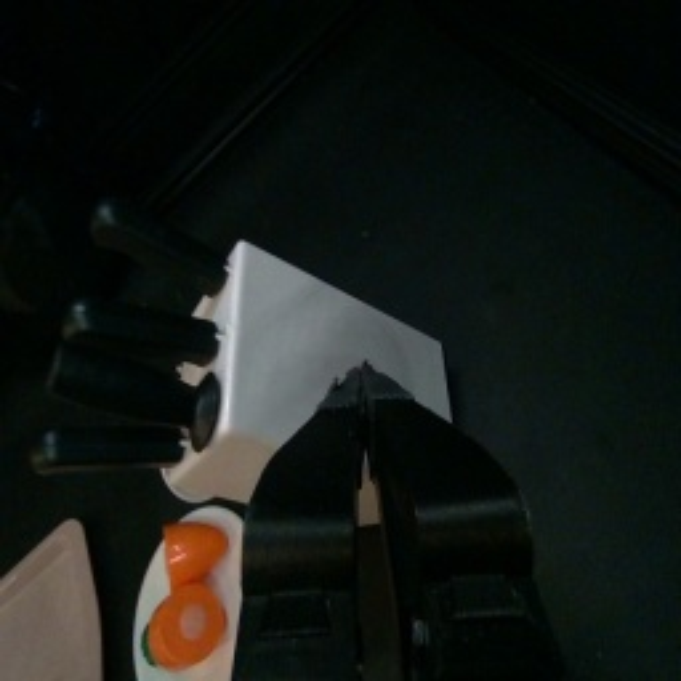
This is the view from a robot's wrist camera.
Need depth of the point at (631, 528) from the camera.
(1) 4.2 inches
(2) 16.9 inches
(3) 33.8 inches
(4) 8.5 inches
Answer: 4
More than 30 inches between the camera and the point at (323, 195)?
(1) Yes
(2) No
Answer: 2
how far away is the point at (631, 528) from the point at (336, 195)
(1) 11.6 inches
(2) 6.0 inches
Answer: 1
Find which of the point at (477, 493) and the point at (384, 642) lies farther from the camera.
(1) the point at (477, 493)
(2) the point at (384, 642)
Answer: 2
